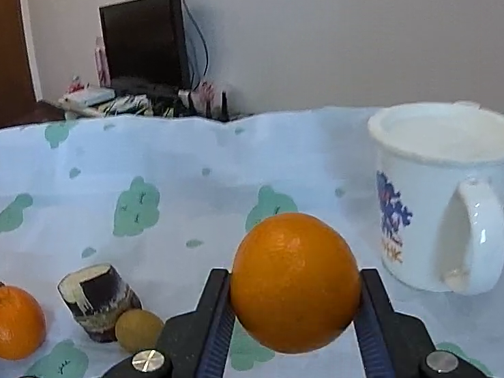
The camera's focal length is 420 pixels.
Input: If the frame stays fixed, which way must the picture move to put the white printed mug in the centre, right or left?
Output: left
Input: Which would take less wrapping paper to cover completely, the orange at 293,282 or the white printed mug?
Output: the orange
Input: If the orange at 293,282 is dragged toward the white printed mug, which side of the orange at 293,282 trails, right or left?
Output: left
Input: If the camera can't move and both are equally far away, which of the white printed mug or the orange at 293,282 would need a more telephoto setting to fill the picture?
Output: the orange
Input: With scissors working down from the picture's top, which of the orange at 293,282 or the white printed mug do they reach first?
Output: the white printed mug
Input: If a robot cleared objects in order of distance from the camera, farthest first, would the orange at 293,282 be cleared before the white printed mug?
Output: no
